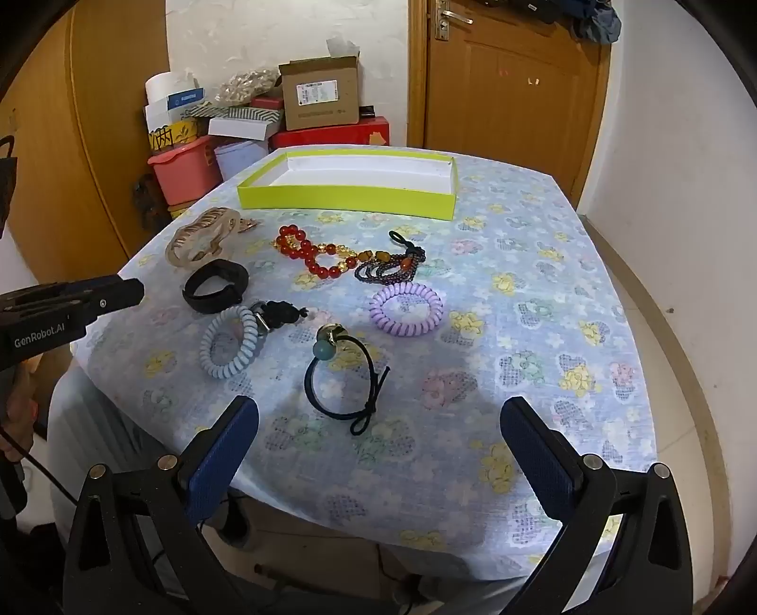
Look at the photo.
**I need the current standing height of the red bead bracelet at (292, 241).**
It's 2.5 cm tall.

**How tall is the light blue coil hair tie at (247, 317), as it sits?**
It stands 2.0 cm high.

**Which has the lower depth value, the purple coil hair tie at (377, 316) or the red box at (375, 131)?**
It looks like the purple coil hair tie is nearer.

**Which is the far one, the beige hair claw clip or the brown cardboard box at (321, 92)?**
It's the brown cardboard box.

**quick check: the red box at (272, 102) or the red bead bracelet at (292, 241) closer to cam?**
The red bead bracelet is closer to the camera.

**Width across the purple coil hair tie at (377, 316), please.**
Roughly 5.3 cm.

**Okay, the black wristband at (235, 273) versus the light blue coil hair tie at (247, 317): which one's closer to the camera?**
The light blue coil hair tie is nearer the lens.

